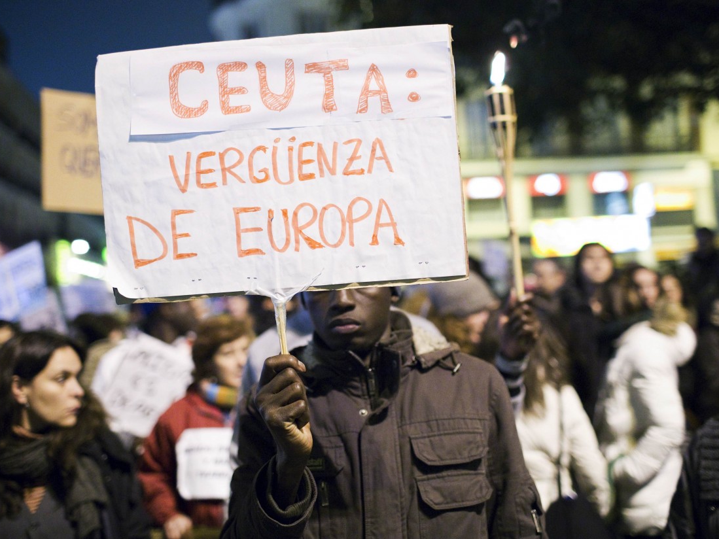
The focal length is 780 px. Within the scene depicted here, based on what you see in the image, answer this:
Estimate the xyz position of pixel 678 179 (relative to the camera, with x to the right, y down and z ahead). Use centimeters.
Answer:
(1356, -383, 3323)

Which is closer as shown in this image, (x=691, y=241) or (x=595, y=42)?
(x=595, y=42)

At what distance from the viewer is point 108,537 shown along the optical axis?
3285 millimetres

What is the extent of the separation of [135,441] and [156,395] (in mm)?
402

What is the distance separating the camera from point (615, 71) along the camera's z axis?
940cm

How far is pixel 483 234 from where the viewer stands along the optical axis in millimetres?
32927

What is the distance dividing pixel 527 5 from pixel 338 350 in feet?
20.5

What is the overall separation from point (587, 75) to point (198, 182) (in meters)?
8.49

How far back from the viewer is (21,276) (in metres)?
6.92

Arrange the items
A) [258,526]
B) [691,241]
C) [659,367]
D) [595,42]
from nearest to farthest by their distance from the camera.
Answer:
[258,526] < [659,367] < [595,42] < [691,241]

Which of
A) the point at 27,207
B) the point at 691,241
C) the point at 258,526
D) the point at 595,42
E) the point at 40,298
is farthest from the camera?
the point at 691,241

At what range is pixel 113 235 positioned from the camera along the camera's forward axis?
7.34 feet

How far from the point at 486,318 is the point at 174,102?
3038 mm

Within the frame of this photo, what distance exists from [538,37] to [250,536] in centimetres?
604

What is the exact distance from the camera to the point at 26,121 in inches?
923

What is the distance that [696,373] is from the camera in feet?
17.1

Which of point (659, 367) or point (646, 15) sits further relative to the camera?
point (646, 15)

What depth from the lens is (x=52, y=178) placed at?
19.7 ft

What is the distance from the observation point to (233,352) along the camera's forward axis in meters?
4.52

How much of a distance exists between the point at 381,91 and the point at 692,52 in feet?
24.3

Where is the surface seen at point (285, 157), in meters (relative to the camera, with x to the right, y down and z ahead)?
(-0.21, -0.32, 2.22)

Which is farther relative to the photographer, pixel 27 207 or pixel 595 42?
pixel 27 207

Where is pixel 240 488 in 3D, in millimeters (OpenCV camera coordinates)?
(-347, 637, 2258)
